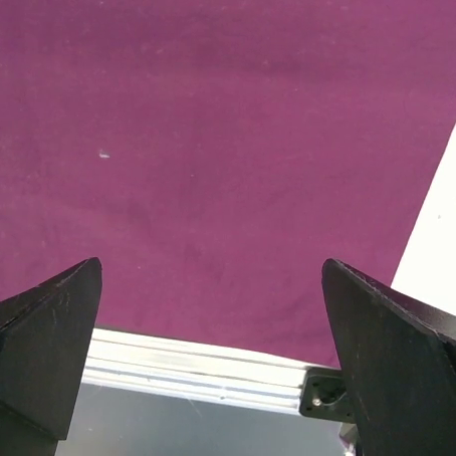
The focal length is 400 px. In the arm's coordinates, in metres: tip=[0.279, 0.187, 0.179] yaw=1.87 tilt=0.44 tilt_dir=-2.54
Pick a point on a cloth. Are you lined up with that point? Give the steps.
Cloth: at (186, 125)
Spot straight below the gripper: (244, 146)
Offset right in the image ≈ -0.045 m
Offset up in the image ≈ 0.015 m
Image right, in the arm's axes = (cos(yaw), sin(yaw)) = (cos(1.87), sin(1.87)) = (-0.295, 0.956)
Image up, in the arm's axes = (-sin(yaw), cos(yaw)) = (-0.956, -0.295)
Move = offset right · image right + offset up · image up = -0.045 · (-0.295, 0.956) + 0.015 · (-0.956, -0.295) = (-0.001, -0.047) m
Goal = tip + move = (0.279, 0.187) + (-0.001, -0.047) = (0.278, 0.140) m
Distance to move = √((-0.001)² + (-0.047)²) = 0.047 m
Lined up (within 0.02 m)? 0.047 ≥ 0.02, so no
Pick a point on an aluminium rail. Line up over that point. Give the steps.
Aluminium rail: at (186, 366)
Spot straight below the gripper: (244, 146)
Offset right in the image ≈ -0.058 m
Offset up in the image ≈ -0.249 m
Image right, in the arm's axes = (cos(yaw), sin(yaw)) = (cos(1.87), sin(1.87)) = (-0.295, 0.956)
Image up, in the arm's axes = (-sin(yaw), cos(yaw)) = (-0.956, -0.295)
Move = offset right · image right + offset up · image up = -0.058 · (-0.295, 0.956) + (-0.249) · (-0.956, -0.295) = (0.255, 0.018) m
Goal = tip + move = (0.279, 0.187) + (0.255, 0.018) = (0.534, 0.205) m
Distance to move = √(0.255² + 0.018²) = 0.256 m
Lined up to begin with (within 0.02 m)? 0.256 ≥ 0.02, so no
